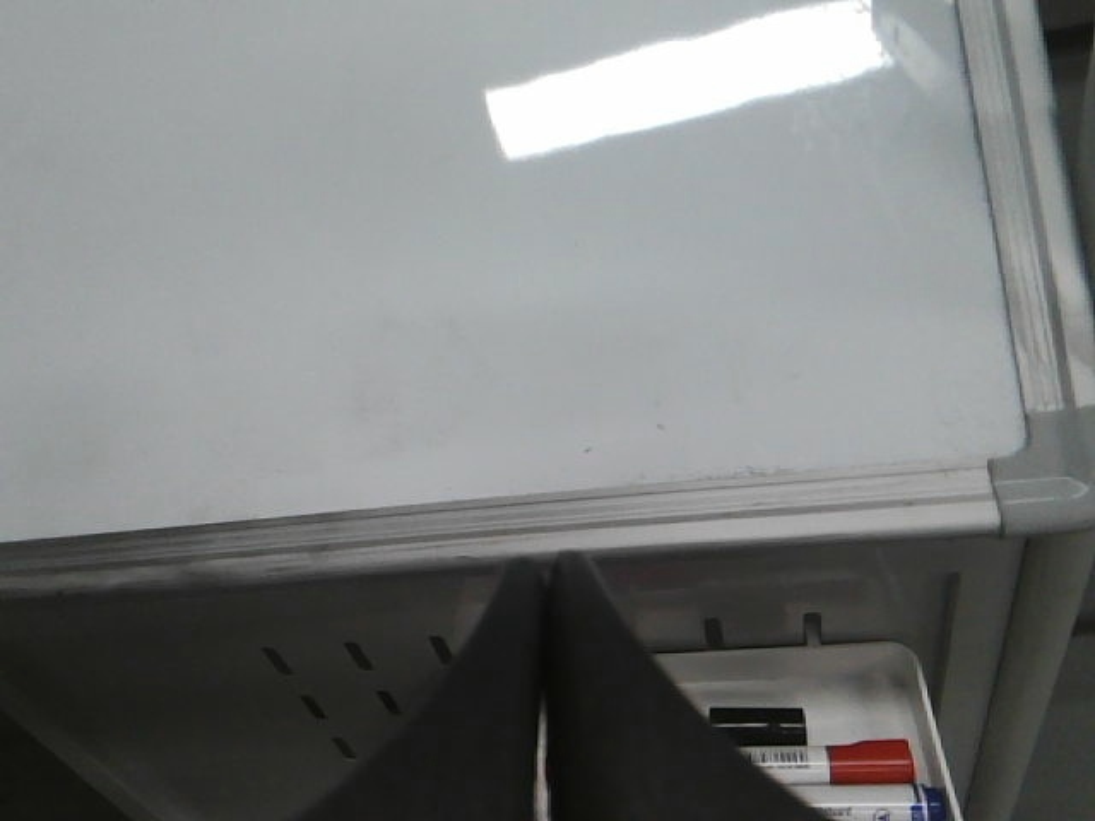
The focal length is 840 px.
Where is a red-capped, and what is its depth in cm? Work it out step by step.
Pixel: (868, 761)
Edge pixels: (831, 763), (913, 760)
Span in the image = sqrt((913 - 831)**2 + (763 - 760)**2) = 82 px
Actual span ~ 3.0 cm
Depth = focal length * actual span / span in the image = 840 * 3.0 / 82 = 30.7 cm
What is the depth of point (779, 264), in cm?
24.0
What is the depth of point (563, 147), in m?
0.256
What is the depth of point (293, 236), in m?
0.269
